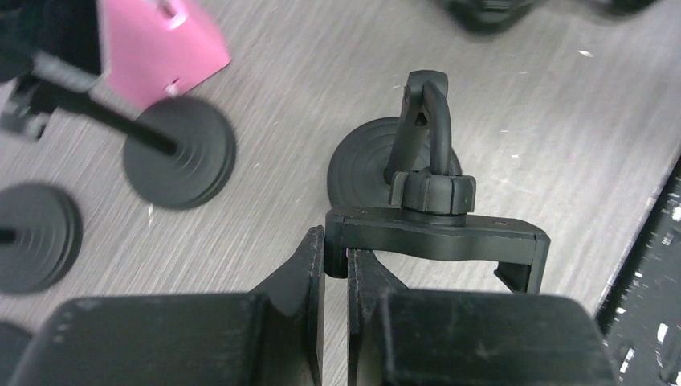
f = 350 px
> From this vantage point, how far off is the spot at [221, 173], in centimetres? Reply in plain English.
About 31.7 cm from the camera.
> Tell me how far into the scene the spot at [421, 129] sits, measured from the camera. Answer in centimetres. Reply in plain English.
Depth: 17.2 cm.
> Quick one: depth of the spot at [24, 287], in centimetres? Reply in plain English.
That's 32.4 cm.
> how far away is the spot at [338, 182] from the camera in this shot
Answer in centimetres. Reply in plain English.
Roughly 29.8 cm.
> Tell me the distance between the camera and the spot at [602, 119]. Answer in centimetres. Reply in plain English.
The camera is 28.9 cm from the spot at [602, 119].
